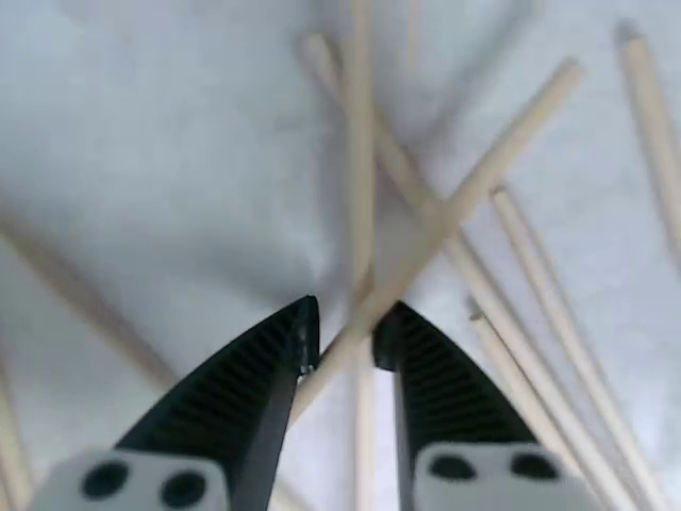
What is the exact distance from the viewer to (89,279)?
13.0 centimetres

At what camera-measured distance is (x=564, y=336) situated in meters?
0.140

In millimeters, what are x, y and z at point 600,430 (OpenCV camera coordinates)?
(78, 55, 151)

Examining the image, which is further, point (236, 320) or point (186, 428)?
point (236, 320)

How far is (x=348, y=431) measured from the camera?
0.489 ft

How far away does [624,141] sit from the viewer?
12.4cm

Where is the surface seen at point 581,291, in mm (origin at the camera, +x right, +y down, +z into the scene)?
(66, 10, 137)

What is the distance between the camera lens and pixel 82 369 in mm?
139

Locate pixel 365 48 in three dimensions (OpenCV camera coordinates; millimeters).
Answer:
(4, -49, 114)

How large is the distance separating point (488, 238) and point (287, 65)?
0.226 ft

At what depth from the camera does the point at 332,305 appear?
0.135 m

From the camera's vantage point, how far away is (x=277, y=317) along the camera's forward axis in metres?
0.122

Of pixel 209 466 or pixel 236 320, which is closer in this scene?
pixel 209 466

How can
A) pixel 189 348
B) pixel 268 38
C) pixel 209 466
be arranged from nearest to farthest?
pixel 209 466, pixel 268 38, pixel 189 348

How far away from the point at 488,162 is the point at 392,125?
0.089ft

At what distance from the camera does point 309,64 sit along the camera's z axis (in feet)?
0.374

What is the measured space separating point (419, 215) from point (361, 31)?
0.155 ft

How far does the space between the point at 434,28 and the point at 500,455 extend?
9.4 cm

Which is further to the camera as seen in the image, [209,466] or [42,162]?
[42,162]

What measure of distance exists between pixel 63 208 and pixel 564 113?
13.0 cm

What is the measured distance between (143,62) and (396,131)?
0.062m

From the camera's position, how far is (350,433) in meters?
0.149

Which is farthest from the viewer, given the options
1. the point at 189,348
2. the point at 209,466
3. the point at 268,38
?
the point at 189,348
